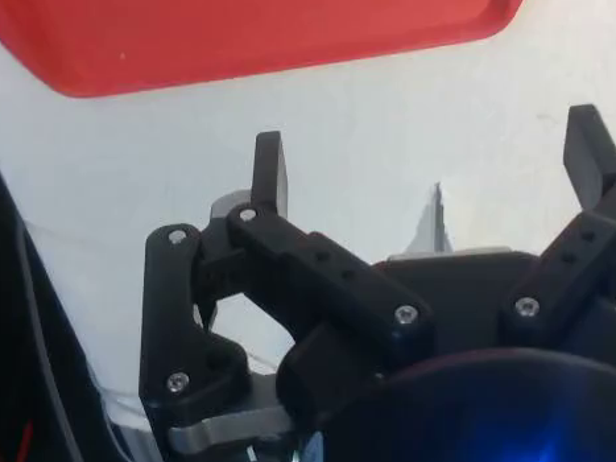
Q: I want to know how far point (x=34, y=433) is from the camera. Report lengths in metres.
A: 1.210 m
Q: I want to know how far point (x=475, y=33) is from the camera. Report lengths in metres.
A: 0.586 m
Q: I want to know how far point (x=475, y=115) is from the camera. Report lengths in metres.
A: 0.645 m
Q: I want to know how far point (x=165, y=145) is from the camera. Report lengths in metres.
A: 0.669 m
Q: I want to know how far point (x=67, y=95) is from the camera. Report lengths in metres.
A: 0.615 m
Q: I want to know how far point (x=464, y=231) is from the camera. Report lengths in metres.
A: 0.736 m
